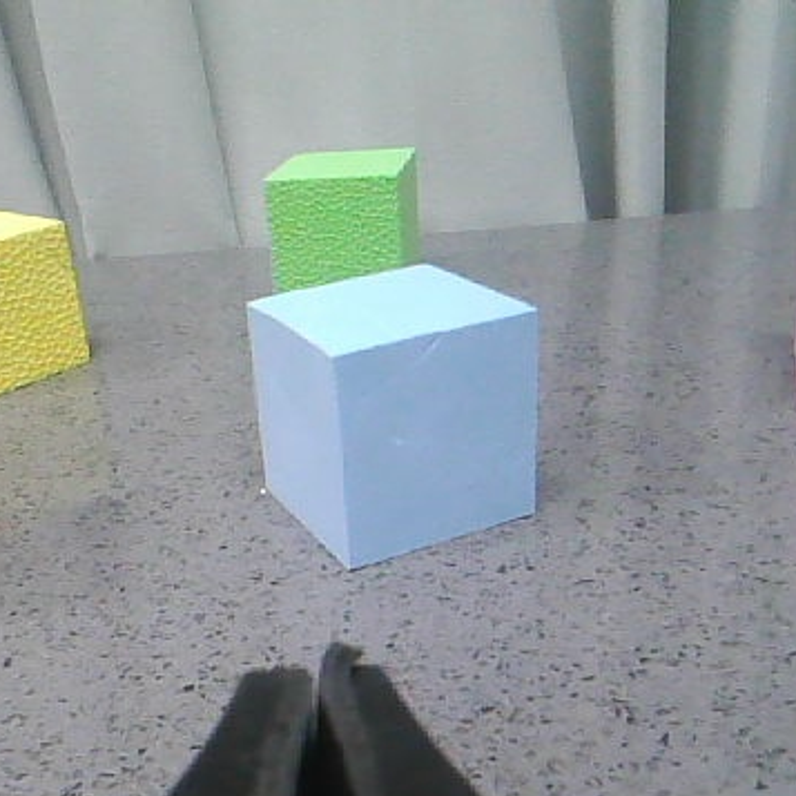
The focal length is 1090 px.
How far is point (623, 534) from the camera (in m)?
0.30
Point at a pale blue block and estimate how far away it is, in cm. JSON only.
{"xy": [393, 377], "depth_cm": 27.6}
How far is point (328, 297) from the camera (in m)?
0.31
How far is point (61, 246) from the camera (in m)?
0.44
